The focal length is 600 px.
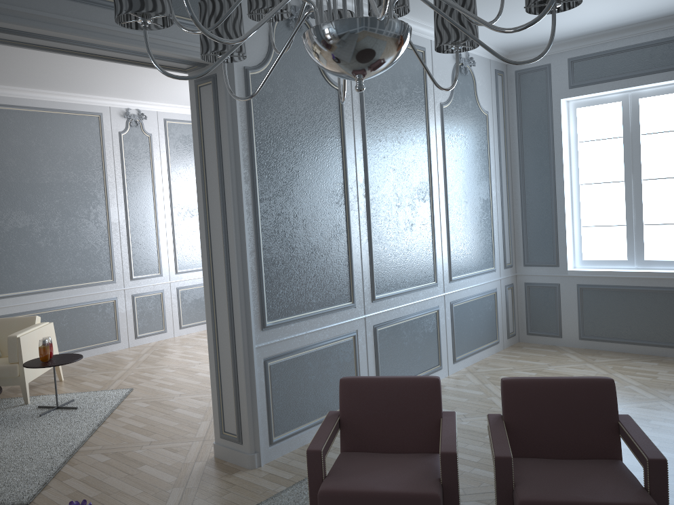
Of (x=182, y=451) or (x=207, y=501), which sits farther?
(x=182, y=451)

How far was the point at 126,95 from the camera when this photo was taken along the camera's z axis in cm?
638

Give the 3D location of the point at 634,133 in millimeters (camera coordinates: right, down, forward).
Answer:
(2556, -1026, 5159)

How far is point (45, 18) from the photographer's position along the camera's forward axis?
244 cm

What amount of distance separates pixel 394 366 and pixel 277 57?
318cm

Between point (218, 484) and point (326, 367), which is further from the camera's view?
point (326, 367)

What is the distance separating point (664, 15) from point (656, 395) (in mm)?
2918

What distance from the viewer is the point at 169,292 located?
709 cm

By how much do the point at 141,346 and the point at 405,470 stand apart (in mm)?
5015

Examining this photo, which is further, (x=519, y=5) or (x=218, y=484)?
(x=519, y=5)

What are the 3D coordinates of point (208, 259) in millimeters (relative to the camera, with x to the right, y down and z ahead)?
(-717, 38, 3356)

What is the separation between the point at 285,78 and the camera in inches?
136

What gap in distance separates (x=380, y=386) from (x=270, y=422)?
0.99 m

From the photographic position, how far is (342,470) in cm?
239

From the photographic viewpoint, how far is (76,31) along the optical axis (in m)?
2.54

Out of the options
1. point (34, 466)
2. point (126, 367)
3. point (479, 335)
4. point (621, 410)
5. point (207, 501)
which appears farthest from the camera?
point (126, 367)

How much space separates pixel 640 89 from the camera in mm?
5103

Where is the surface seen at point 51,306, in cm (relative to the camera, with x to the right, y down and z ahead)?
(-288, 54, 605)

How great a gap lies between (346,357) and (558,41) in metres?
3.45

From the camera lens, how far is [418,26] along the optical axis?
4.49m

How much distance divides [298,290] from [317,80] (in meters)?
1.29

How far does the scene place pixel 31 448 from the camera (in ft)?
12.4

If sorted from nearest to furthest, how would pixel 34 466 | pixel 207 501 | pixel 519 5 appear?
pixel 207 501, pixel 34 466, pixel 519 5
